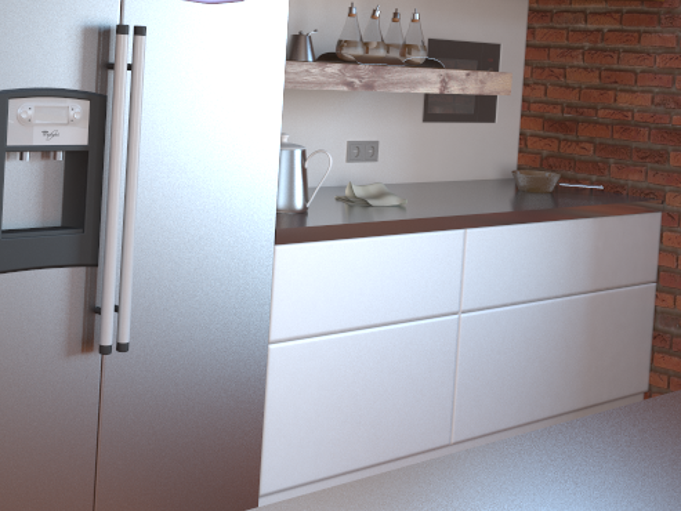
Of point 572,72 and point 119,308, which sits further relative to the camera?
point 572,72

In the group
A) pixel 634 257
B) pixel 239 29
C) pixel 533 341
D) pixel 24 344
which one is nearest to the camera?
pixel 24 344

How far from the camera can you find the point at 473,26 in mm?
4875

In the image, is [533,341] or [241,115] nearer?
[241,115]

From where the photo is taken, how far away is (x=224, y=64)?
10.3 ft

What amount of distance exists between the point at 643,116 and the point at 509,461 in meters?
3.54

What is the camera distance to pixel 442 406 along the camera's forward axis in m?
3.98

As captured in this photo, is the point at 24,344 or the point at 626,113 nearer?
the point at 24,344

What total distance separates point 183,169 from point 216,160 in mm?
108

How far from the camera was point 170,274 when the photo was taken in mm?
3122

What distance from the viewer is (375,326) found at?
3.72 metres

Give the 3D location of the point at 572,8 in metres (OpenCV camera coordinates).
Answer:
(0.96, -1.02, 4.96)

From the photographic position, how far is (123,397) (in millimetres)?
3088

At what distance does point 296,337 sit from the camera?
3.48 meters

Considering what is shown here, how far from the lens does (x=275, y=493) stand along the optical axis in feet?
11.6

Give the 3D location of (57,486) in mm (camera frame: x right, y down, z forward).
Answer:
(-679, 549, 2999)

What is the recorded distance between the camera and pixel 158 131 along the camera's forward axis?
3018mm

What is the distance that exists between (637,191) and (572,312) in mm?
696

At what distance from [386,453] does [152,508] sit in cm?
87

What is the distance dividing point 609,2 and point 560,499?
380 cm

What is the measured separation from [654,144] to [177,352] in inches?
93.3

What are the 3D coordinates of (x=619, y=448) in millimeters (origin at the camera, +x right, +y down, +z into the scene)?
(342, 233, 1528)

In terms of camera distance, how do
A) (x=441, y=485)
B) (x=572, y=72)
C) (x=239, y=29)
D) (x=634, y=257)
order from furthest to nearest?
(x=572, y=72)
(x=634, y=257)
(x=239, y=29)
(x=441, y=485)
